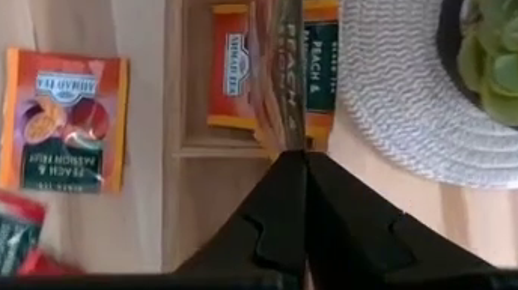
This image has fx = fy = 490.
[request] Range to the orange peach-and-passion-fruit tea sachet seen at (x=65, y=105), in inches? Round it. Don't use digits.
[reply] ten inches
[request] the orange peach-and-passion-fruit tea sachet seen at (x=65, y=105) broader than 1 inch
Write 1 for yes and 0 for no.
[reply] 1
